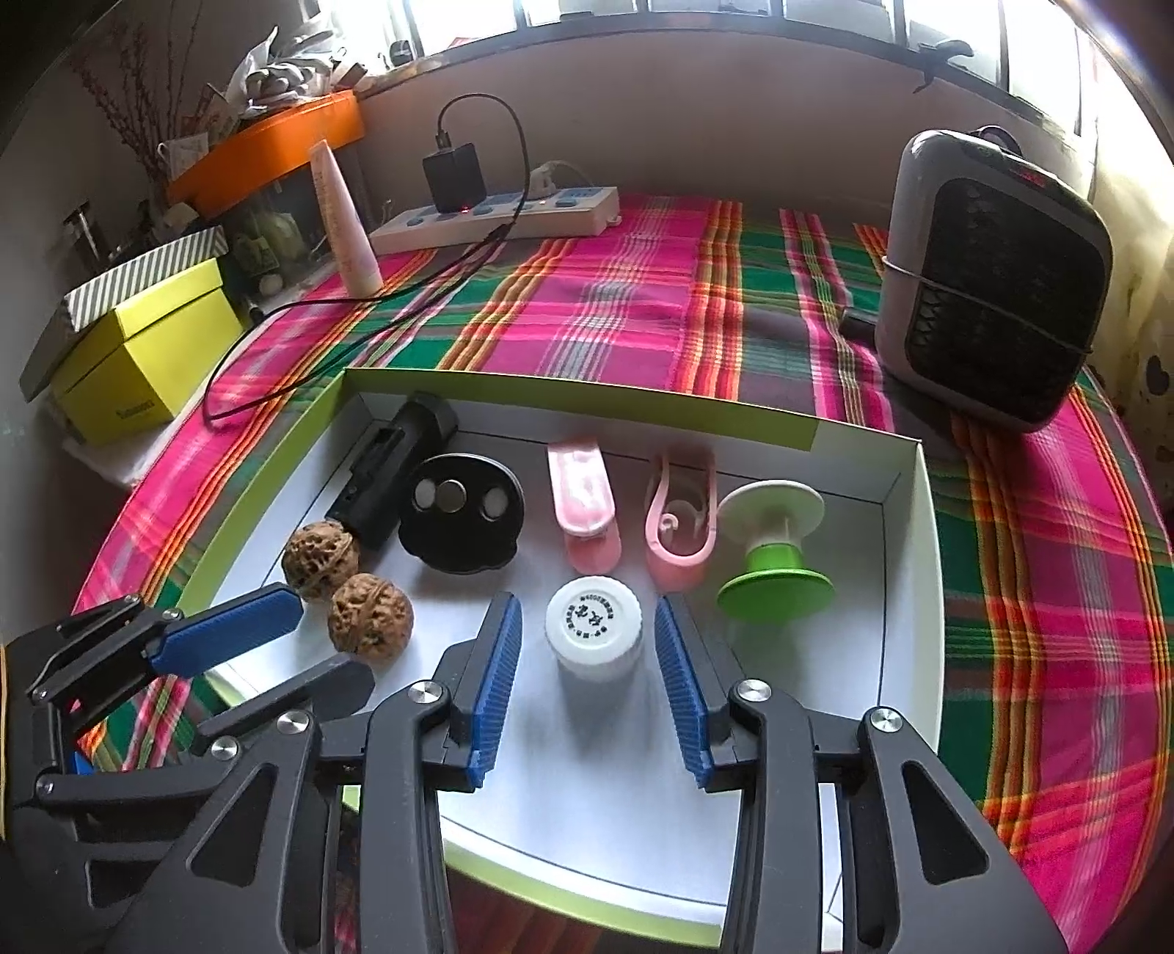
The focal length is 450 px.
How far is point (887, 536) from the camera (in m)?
0.132
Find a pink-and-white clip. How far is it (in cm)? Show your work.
Location: (585, 505)
Edges: (555, 513), (614, 502)
Size in pixels = √((614 - 555)² + (513 - 502)²) = 60 px
True size ≈ 1.7 cm
Depth = focal length · true size / size in pixels = 450 · 1.7 / 60 = 12.8 cm
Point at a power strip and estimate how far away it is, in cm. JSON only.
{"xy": [585, 210], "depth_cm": 31.0}
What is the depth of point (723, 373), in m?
0.200
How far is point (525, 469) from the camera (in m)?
0.177
